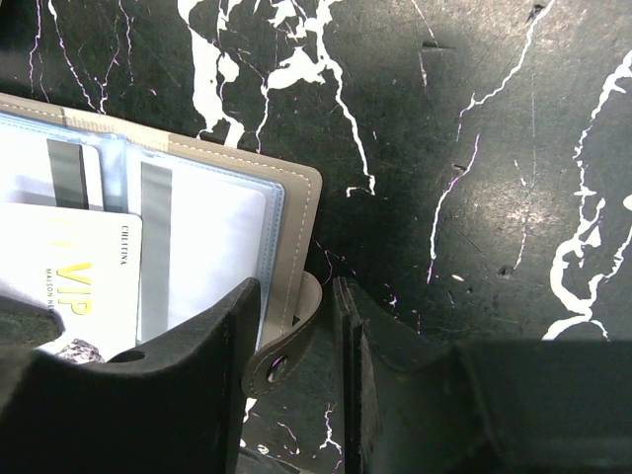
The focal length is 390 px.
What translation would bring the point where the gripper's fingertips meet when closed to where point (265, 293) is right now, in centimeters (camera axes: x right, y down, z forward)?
(-1.2, 0.4, 0.3)

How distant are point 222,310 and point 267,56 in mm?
81

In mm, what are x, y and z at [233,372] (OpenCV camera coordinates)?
(-20, 32, 93)

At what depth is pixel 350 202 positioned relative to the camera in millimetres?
137

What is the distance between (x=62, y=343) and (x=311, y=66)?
15.2 cm

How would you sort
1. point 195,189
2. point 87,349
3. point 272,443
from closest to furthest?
point 195,189 → point 87,349 → point 272,443

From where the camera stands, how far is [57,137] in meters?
0.14

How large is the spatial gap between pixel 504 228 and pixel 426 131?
0.04m

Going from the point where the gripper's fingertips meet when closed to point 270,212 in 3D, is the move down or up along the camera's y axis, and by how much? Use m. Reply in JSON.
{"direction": "up", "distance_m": 0.027}

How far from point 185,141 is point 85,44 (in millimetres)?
49

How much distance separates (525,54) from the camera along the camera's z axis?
0.352 ft

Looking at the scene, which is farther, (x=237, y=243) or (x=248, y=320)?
(x=237, y=243)

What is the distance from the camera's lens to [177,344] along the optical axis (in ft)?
0.27

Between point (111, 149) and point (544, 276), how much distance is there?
15.8cm

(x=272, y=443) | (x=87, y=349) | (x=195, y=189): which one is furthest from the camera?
(x=272, y=443)

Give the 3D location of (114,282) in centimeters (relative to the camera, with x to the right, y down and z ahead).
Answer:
(-8.3, 1.7, 15.8)

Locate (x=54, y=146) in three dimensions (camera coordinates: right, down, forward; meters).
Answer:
(-0.094, -0.034, 0.139)

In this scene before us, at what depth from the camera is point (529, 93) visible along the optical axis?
4.36 inches

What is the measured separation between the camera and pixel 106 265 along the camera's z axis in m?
0.15

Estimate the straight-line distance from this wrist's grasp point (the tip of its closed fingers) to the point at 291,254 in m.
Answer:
0.01

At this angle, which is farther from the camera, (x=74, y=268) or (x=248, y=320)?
(x=74, y=268)

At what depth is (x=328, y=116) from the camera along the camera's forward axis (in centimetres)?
12.7

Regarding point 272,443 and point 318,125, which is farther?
point 272,443

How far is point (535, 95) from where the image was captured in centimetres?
11.1

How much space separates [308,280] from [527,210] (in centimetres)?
8.0

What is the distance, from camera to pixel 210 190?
0.458ft

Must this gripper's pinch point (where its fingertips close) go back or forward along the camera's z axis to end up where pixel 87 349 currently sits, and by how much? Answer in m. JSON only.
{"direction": "forward", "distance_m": 0.020}
